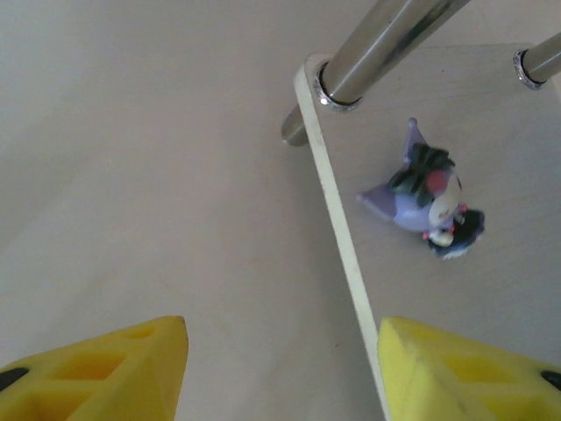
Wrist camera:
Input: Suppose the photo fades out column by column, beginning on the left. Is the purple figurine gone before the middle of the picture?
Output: no
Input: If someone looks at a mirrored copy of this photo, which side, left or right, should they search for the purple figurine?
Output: left
